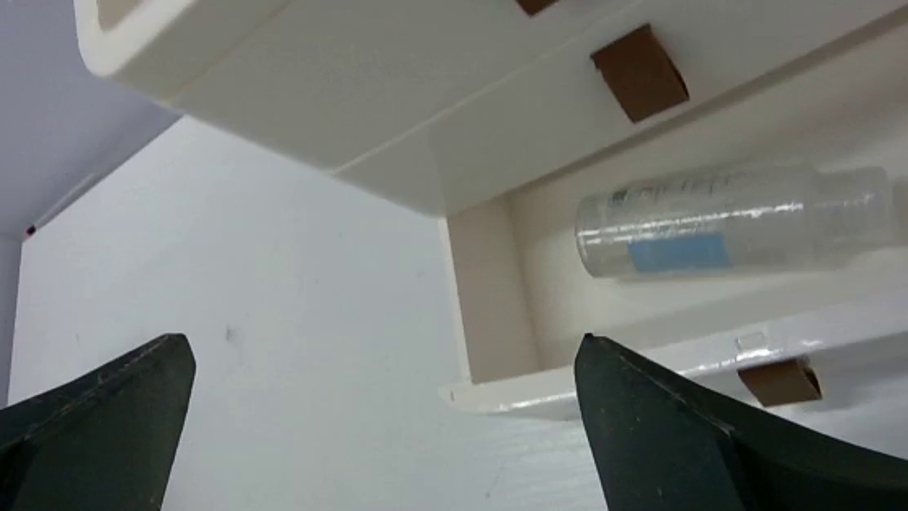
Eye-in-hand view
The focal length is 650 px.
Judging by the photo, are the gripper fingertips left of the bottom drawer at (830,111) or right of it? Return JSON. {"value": "left"}
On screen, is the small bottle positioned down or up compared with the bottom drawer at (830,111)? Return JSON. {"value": "down"}
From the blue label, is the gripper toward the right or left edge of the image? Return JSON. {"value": "left"}
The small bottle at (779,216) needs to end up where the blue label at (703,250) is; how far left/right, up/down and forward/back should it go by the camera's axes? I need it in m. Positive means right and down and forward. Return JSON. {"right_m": -0.02, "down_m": 0.01, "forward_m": 0.02}
